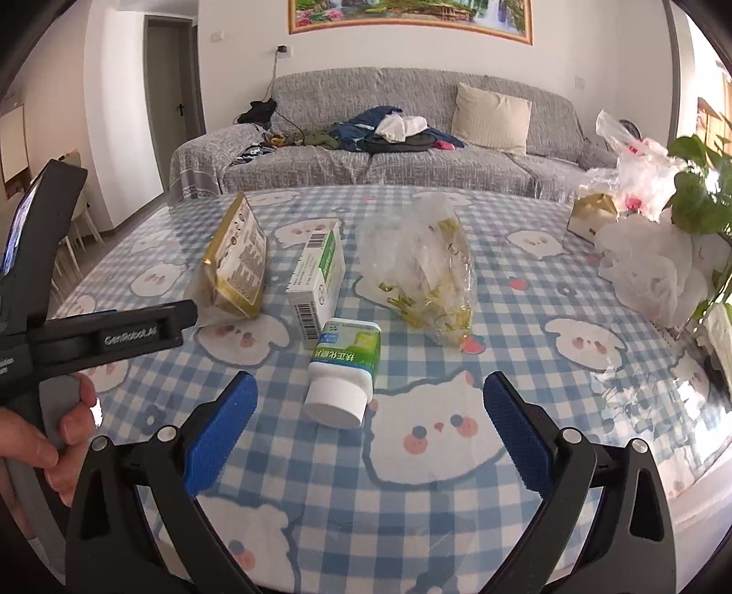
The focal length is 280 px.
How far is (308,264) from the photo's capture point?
0.214 meters

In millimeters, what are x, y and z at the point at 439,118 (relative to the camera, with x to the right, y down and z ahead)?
(362, -984, 1292)

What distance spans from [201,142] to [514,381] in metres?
1.356

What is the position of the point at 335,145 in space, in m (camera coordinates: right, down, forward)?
(-0.164, -0.664, 1.091)

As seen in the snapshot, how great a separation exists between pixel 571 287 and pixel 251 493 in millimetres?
383

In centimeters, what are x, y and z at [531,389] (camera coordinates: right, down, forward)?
(12.6, 7.3, 19.0)

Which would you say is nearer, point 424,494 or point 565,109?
point 424,494

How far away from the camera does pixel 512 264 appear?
32.4 cm

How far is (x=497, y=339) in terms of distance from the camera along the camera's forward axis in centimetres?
23.3

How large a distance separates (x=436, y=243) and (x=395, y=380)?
11.4 centimetres

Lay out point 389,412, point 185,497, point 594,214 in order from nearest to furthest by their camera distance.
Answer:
1. point 185,497
2. point 389,412
3. point 594,214

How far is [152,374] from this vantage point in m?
0.197

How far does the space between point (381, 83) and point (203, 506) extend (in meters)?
1.767

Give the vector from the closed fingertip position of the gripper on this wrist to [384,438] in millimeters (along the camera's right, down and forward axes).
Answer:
(6, 57, 40)

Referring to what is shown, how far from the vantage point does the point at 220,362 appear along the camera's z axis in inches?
8.45

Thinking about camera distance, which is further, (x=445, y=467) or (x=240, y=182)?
(x=240, y=182)

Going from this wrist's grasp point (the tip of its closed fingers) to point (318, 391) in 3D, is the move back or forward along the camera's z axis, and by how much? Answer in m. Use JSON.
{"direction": "forward", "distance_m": 0.028}

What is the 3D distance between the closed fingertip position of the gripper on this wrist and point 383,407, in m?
0.072

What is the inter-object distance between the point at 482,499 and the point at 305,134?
1.597 m

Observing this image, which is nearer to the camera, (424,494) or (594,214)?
(424,494)

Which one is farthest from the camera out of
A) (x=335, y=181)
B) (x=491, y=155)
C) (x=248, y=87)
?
(x=248, y=87)

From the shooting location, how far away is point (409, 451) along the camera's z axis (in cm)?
16.2

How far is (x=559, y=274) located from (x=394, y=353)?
25.1cm

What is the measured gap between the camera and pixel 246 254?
262 mm

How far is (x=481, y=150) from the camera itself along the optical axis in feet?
3.808

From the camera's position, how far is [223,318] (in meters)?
0.230

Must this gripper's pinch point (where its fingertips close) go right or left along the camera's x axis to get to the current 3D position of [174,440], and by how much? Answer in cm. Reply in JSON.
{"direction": "left", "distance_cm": 5.8}
